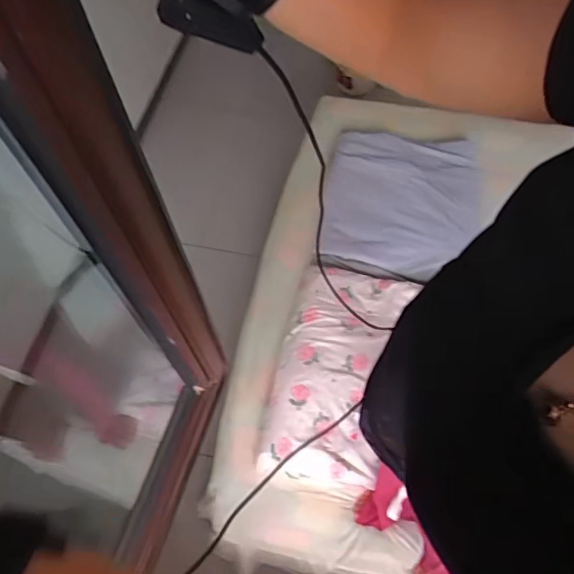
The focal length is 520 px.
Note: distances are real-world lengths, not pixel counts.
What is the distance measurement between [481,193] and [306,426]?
883 mm

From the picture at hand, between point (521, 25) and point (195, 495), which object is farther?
point (195, 495)

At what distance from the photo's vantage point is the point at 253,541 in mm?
1179

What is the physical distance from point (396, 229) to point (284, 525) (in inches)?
34.00

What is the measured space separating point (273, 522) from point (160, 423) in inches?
14.10

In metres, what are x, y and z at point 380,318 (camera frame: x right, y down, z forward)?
(0.247, 0.084, 1.364)

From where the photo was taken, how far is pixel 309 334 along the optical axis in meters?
1.328

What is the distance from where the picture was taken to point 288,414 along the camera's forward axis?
1.231m

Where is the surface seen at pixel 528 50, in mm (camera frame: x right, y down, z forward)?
(134, -131, 285)

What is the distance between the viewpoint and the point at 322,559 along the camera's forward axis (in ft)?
3.853

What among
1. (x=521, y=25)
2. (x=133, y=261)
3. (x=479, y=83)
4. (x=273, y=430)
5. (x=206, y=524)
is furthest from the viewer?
(x=206, y=524)

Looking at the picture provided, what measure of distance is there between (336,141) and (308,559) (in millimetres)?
1259

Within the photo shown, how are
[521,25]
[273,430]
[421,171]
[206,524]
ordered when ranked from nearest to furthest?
[521,25]
[273,430]
[206,524]
[421,171]

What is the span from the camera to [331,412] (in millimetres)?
1237

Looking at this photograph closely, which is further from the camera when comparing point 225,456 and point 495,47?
point 225,456

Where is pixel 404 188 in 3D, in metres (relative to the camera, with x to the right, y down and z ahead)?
(0.368, -0.309, 1.619)

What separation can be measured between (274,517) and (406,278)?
71.6 cm

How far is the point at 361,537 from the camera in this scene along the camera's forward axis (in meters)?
1.198

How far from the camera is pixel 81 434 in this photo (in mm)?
1340

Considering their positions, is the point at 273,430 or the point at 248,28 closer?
the point at 248,28

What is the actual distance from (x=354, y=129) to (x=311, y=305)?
2.246ft

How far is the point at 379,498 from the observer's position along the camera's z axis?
1.224 m

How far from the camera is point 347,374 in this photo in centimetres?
127.3
